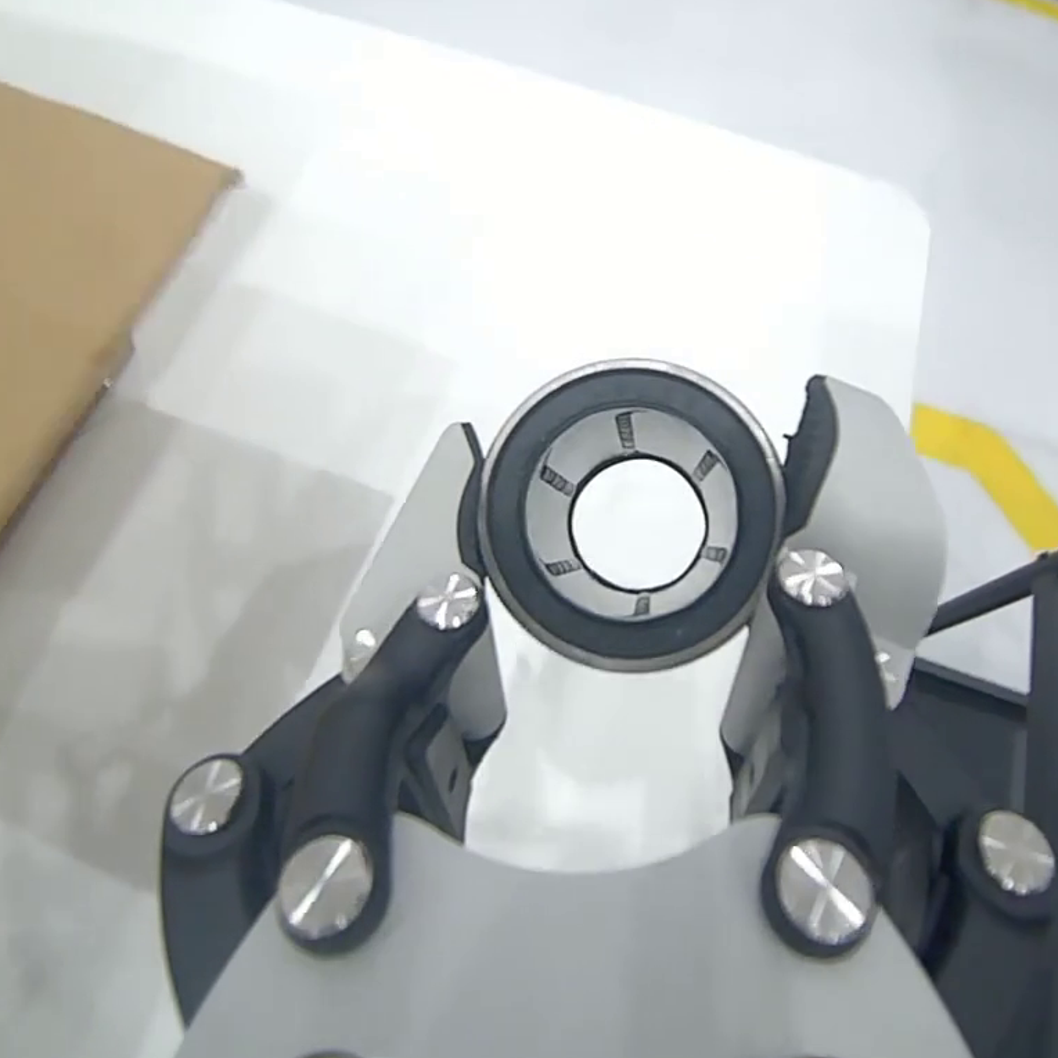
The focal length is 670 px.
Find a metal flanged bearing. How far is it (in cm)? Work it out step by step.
Location: (593, 420)
Endpoints: (631, 362), (631, 670)
Apparent size = 670 - 362 = 308 px
Actual size ≈ 4.9 cm
Distance = focal length × actual size / apparent size = 670 × 4.9 / 308 = 10.7 cm
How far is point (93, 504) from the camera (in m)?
0.264
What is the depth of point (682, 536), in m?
0.281
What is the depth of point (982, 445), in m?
1.083
